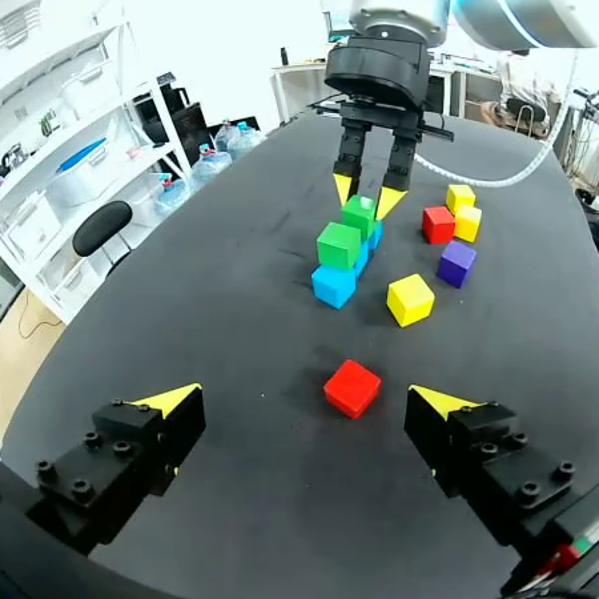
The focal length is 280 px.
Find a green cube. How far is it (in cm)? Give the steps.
Location: (338, 241)
Endpoints: (333, 266), (344, 225)
Size in pixels = √((344 − 333)² + (266 − 225)²) = 42 px
Physical size ≈ 3.9 cm
Depth = focal length × physical size ÷ size in pixels = 280 × 3.9 ÷ 42 = 26.0 cm
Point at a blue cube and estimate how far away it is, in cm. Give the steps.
Location: (333, 284)
Endpoints: (313, 285), (354, 290)
Size in pixels = √((354 − 313)² + (290 − 285)²) = 41 px
Physical size ≈ 3.9 cm
Depth = focal length × physical size ÷ size in pixels = 280 × 3.9 ÷ 41 = 26.6 cm
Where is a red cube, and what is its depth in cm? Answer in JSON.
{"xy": [353, 386], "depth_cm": 18.5}
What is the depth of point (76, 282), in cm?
112.6
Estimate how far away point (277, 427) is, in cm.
20.1
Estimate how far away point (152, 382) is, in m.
0.241
